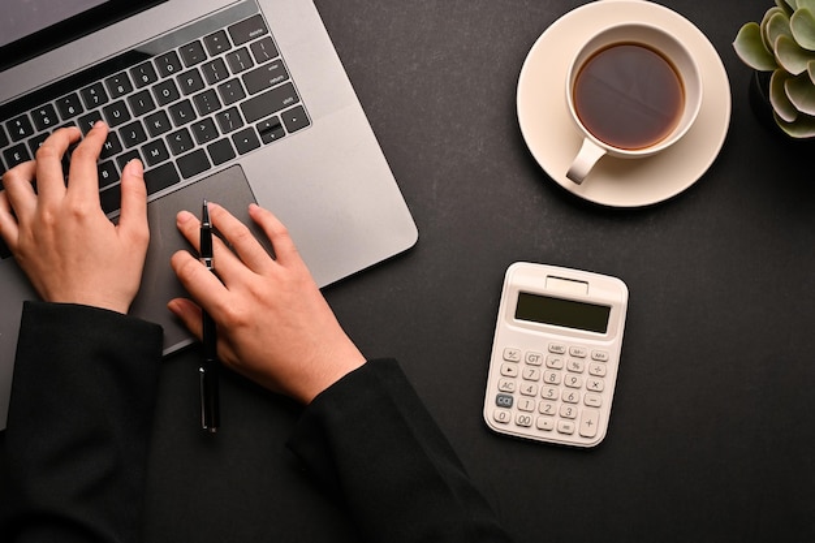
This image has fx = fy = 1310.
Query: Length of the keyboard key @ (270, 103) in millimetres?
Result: 40 millimetres.
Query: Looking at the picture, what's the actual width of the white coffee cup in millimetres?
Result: 94 millimetres.
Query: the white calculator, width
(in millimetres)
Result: 90 millimetres.
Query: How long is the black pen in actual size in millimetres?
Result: 159 millimetres.
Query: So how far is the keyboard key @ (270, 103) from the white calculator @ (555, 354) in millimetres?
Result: 267 millimetres.
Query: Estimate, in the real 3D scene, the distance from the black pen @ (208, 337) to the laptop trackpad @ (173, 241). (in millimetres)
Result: 74 millimetres.
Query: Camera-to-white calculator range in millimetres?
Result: 923 millimetres.
